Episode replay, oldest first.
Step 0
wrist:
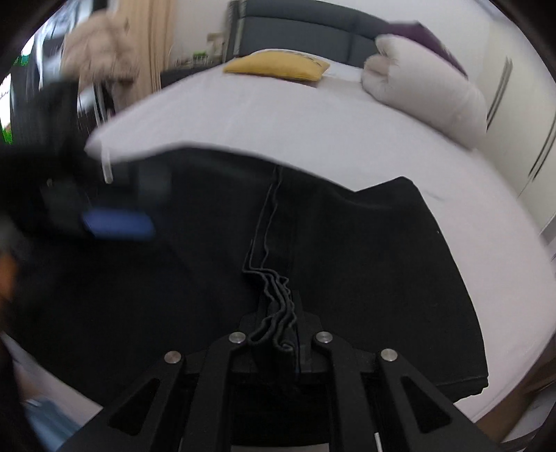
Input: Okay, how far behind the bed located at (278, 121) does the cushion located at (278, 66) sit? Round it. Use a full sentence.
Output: The extra depth of the cushion located at (278, 66) over the bed located at (278, 121) is 29 cm.
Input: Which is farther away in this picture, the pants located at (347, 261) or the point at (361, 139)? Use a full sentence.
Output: Looking at the pants located at (347, 261) and the point at (361, 139), the one further back is the point at (361, 139).
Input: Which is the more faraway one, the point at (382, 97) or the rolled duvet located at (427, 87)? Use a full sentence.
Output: Between the point at (382, 97) and the rolled duvet located at (427, 87), the more distant from the lens is the point at (382, 97).
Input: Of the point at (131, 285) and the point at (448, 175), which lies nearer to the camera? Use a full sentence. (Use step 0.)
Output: Of the point at (131, 285) and the point at (448, 175), nearest the camera position is the point at (131, 285).
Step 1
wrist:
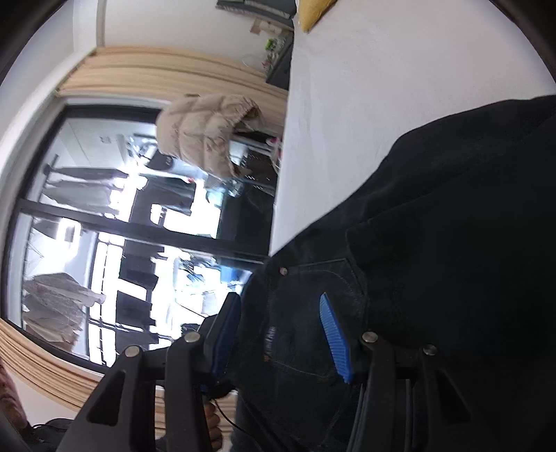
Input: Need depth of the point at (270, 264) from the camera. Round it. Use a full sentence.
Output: The range from the camera to the point at (270, 264) is 31 cm.
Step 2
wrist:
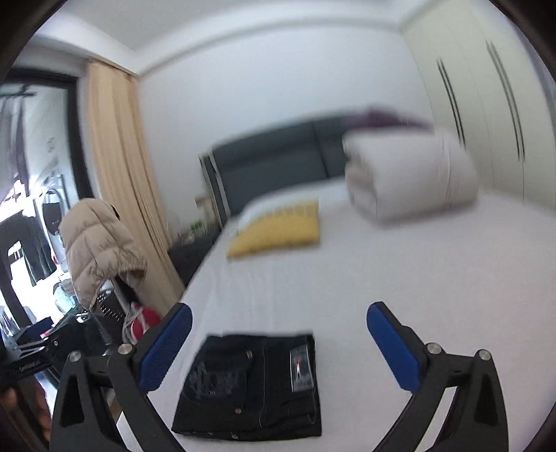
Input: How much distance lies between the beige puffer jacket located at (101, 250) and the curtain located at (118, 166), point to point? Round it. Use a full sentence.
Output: The 3D distance between the beige puffer jacket located at (101, 250) and the curtain located at (118, 166) comes to 77 cm.
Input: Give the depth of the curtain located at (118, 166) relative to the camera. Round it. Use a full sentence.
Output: From where the picture was taken, the curtain located at (118, 166) is about 128 cm away.
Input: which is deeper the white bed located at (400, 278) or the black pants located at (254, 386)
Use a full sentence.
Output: Of the white bed located at (400, 278) and the black pants located at (254, 386), the more remote from the camera is the white bed.
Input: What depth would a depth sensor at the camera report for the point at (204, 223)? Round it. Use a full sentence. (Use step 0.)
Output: The estimated depth of the point at (204, 223) from the camera is 17 cm.
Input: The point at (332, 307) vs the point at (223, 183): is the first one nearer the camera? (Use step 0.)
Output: Yep.
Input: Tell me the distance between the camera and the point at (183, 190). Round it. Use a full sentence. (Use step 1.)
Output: From the lens, the point at (183, 190) is about 233 cm away.
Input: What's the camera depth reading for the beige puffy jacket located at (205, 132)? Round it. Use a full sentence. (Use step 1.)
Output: The beige puffy jacket located at (205, 132) sits 107 cm from the camera.
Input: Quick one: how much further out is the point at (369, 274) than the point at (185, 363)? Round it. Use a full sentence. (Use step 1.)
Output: Along the depth axis, the point at (369, 274) lies beyond the point at (185, 363) by 8 cm.
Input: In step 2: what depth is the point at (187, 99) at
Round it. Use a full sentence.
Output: Looking through the camera, the point at (187, 99) is about 153 cm away.
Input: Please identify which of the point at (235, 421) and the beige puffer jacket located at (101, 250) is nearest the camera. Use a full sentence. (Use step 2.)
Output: Comparing the point at (235, 421) with the beige puffer jacket located at (101, 250), the nearer to the camera is the point at (235, 421).
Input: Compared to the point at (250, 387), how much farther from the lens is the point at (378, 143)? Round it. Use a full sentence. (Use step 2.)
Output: Measured from the camera, the point at (378, 143) sits behind the point at (250, 387) by 45 cm.
